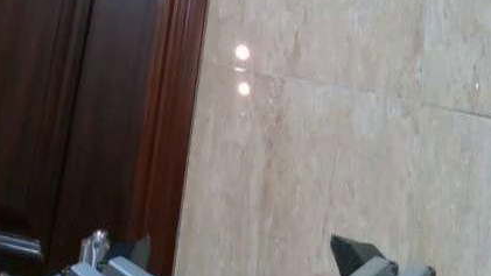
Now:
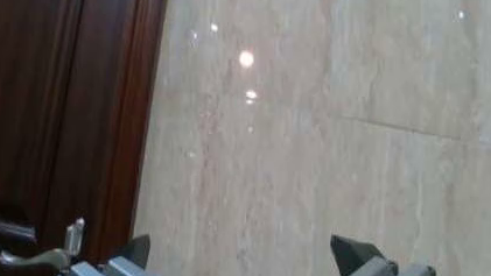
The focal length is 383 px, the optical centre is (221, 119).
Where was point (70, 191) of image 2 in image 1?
[85, 196]
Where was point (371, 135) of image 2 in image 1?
[476, 130]
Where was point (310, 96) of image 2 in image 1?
[399, 80]
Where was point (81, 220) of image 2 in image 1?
[100, 232]
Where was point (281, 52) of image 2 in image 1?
[361, 25]
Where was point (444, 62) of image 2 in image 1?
out of view
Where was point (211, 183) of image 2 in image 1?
[276, 189]
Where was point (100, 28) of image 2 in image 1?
out of view
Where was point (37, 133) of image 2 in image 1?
[43, 123]
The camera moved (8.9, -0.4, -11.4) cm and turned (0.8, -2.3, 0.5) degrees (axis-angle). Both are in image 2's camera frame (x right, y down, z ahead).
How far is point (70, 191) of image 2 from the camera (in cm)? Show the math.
Match in image 1: (85, 196)
Lens distortion: small, but non-square pixels can throw off triangulation
Estimated depth ≈ 62.6 cm
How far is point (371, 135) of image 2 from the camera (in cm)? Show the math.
Match in image 1: (476, 130)
Lens distortion: small
With the camera's turn undone = (476, 130) rotated by (-0.8, 2.3, -0.5) degrees = (499, 133)
Parallax in x = 499 − 371 = 128 px
Pixels from centre = 499 − 221 = 278 px
Depth = (focal length × move right − pixels from centre × move ahead) / parallax = (383 × 8.9 − 278 × (-11.4)) / 128 = (3408.7 − (-3169.2)) / 128 = 6577.9 / 128 = 51.4 cm
